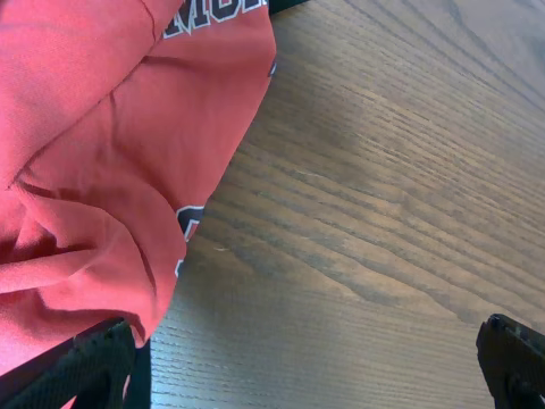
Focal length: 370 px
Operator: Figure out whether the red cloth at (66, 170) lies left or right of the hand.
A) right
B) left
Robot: B
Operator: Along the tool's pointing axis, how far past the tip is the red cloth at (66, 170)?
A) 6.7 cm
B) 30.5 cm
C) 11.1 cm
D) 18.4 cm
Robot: A
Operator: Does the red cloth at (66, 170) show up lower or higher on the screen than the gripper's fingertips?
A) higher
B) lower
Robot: A
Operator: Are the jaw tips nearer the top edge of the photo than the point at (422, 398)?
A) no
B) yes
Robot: B
